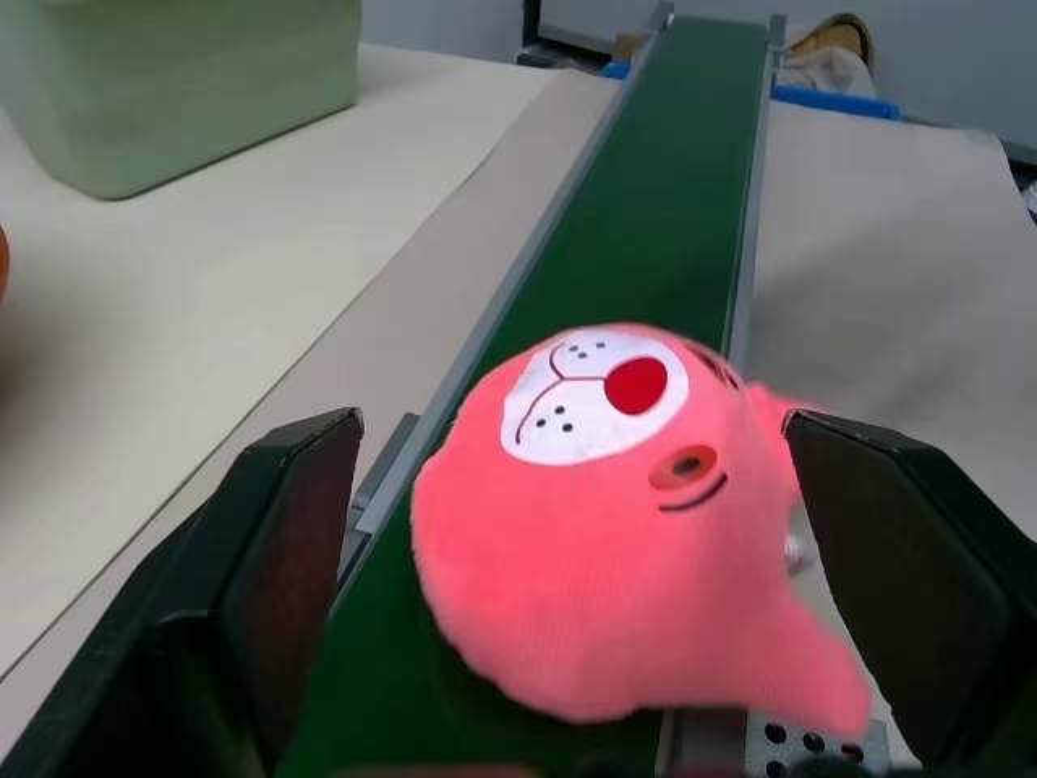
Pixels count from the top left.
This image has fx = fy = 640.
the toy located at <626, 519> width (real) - 8.3 centimeters
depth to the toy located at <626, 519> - 13.0 centimeters
